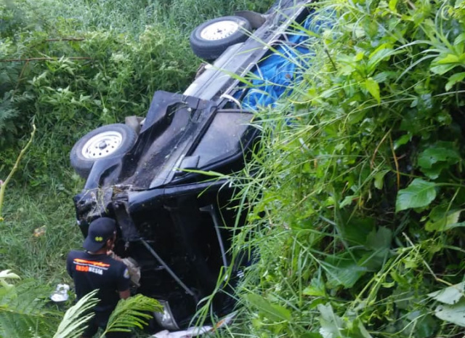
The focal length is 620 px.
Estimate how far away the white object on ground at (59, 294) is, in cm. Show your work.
Endpoints: (50, 296), (68, 296)
Physical size ≈ 15.6 cm
Size in pixels = 68 - 50 = 18 px
Distance = focal length · physical size / size in pixels = 620 · 15.6 / 18 = 537.3 cm
